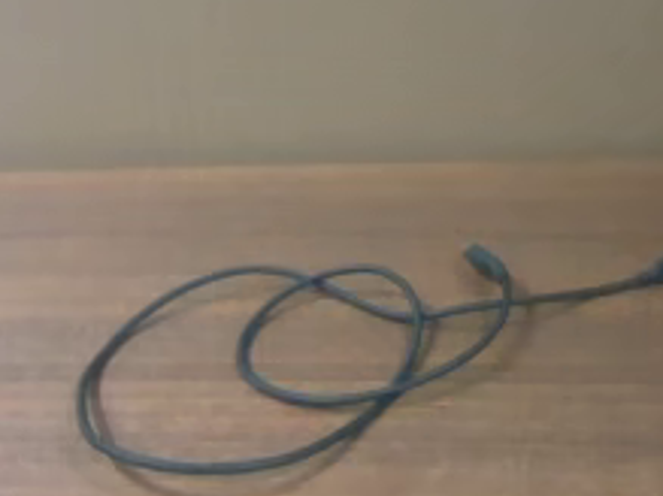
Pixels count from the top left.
Pixel (416, 279) is at a depth of 50.1 centimetres.
Weighing pixel (352, 382) against pixel (171, 98) for camera distance, the nearer is pixel (352, 382).
Out of pixel (631, 31) and pixel (501, 446), closest to the camera is pixel (501, 446).
The segment joining pixel (501, 446) and pixel (631, 31) has a length of 31.1 centimetres.
Pixel (473, 77) has a depth from the camera of 61.3 centimetres.
In this image, the depth of pixel (528, 113) is roughly 61.8 centimetres.
